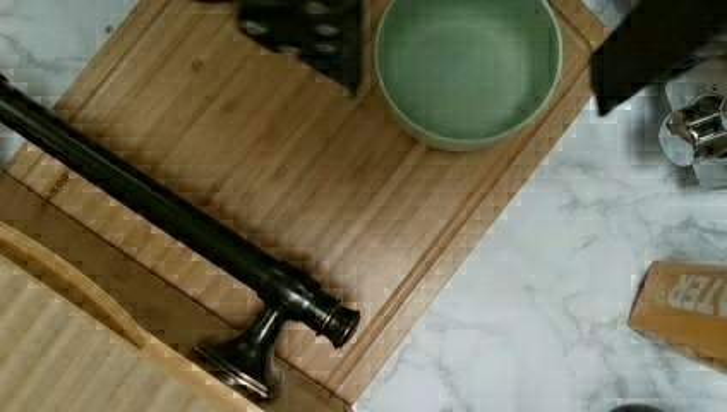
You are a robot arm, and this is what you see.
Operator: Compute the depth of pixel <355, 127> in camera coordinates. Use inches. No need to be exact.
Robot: 15 inches
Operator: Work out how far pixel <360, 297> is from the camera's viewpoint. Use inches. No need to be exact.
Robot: 15 inches
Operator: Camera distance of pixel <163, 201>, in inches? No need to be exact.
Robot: 12 inches
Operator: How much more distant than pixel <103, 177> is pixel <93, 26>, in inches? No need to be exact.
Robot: 4 inches
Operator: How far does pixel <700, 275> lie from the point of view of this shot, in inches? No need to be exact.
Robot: 13 inches
